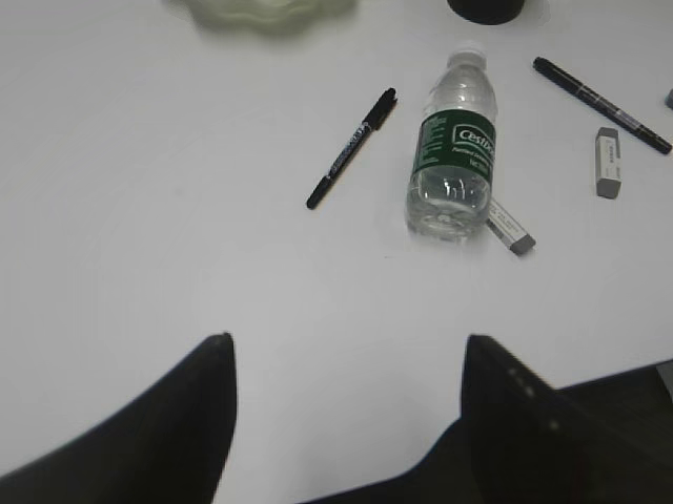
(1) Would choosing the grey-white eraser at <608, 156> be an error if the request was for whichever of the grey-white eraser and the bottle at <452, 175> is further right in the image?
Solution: no
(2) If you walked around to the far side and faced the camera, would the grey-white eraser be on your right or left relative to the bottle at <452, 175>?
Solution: left
